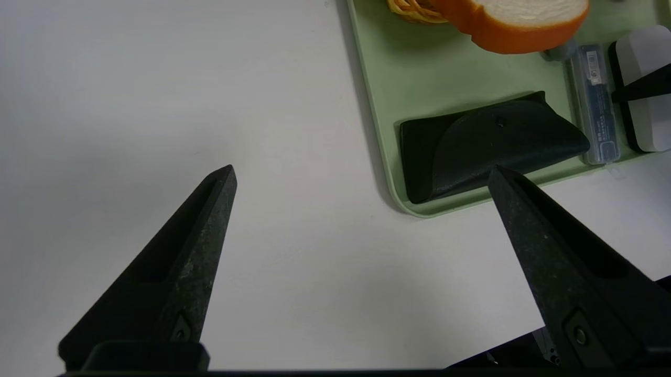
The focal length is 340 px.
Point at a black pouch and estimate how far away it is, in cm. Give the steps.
Position in the image: (511, 134)
Opposite edges: (402, 164), (570, 122)
Size in pixels = sqrt((570 - 402)**2 + (164 - 122)**2) = 173 px
Physical size ~ 16.0 cm
Depth = focal length * physical size / size in pixels = 340 * 16.0 / 173 = 31.4 cm
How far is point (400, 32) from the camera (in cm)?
30.6
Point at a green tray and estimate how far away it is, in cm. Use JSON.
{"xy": [434, 76], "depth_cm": 31.2}
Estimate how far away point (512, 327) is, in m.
0.327
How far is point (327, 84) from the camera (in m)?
0.291
